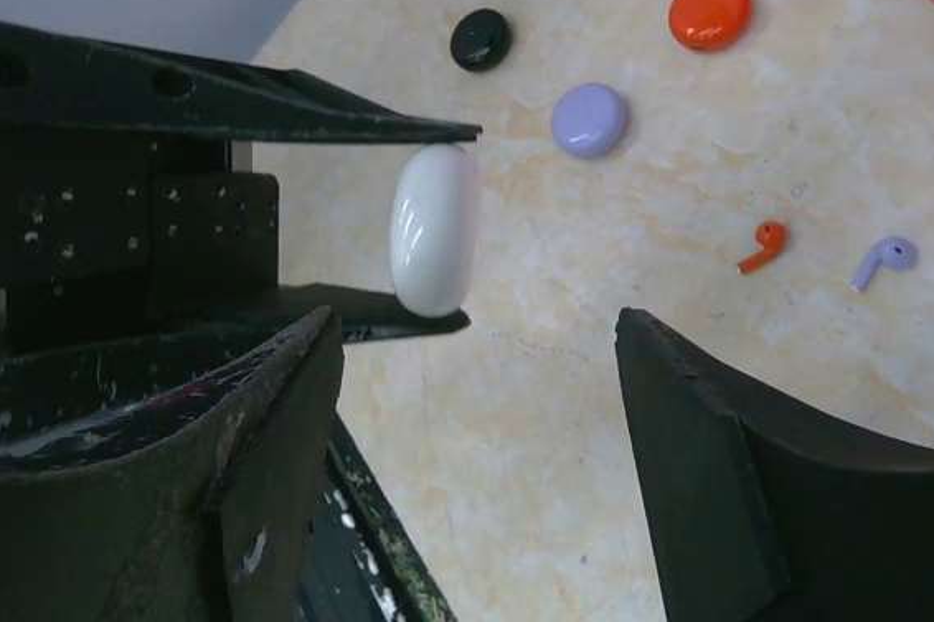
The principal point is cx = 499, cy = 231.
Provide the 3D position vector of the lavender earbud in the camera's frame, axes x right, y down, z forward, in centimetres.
(18.8, 1.0, 30.6)
